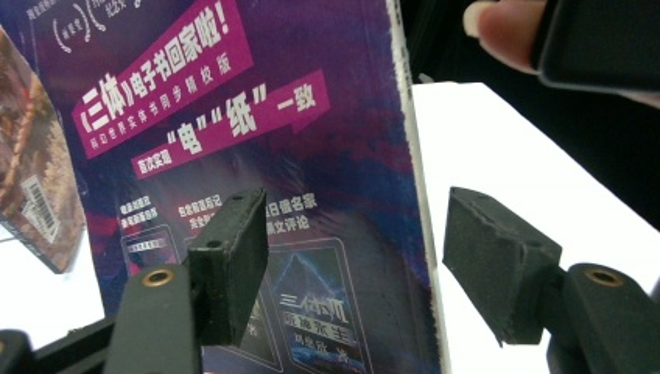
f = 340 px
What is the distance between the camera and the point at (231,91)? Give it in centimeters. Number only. 11.4
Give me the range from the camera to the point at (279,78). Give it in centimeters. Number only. 8.6
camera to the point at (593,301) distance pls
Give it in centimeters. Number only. 6.8
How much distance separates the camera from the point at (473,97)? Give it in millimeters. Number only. 570
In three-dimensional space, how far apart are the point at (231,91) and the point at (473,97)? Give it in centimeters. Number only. 54.8
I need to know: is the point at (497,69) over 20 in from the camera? yes
